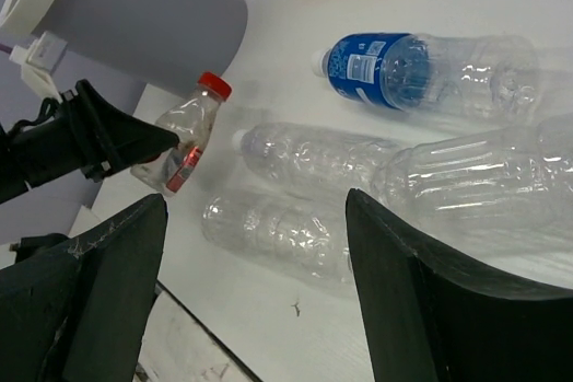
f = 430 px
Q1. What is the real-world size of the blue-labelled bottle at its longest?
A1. 19.7 centimeters

